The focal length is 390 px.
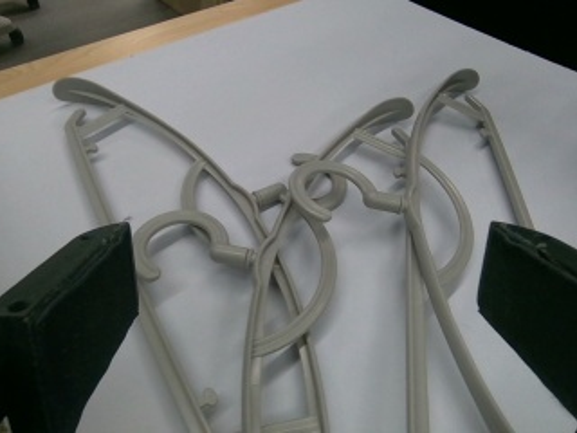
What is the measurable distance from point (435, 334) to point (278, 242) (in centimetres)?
11.5

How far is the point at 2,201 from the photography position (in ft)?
0.947

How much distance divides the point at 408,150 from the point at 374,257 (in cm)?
11.0

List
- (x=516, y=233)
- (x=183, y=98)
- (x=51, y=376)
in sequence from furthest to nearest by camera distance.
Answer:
(x=183, y=98), (x=516, y=233), (x=51, y=376)

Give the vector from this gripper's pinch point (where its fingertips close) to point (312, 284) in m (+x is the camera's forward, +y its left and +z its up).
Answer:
(0.151, -0.013, -0.038)

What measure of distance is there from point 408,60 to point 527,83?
13.1 centimetres

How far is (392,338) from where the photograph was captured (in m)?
0.245

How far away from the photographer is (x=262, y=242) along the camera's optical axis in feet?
0.915

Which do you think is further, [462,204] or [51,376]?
[462,204]

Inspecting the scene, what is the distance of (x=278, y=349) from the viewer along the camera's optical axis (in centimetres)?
22.1

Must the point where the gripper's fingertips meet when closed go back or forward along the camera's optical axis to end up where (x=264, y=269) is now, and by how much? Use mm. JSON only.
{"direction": "forward", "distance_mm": 143}

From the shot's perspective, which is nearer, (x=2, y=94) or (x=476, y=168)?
(x=476, y=168)

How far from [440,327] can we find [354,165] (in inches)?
6.06

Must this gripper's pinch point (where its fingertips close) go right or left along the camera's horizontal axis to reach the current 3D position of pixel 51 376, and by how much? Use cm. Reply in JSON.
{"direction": "left", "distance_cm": 4.1}

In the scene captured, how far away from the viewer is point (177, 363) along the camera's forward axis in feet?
0.726

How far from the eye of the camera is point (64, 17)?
1677 millimetres

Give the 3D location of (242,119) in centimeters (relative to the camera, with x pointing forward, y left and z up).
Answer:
(37.2, 4.4, 9.2)

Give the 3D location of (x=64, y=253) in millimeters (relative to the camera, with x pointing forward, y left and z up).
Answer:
(76, 45, -7)

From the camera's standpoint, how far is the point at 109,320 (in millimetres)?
79

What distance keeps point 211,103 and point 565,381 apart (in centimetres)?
36.4

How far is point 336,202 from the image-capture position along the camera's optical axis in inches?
12.26

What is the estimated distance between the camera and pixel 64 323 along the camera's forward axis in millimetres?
63

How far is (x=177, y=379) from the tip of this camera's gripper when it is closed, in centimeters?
14.5

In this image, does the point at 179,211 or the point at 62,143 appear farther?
the point at 62,143

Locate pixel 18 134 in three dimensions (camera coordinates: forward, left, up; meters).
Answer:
(0.337, 0.243, 0.074)

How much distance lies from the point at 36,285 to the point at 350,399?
196 mm

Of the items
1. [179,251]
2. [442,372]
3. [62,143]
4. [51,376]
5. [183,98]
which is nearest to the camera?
[51,376]
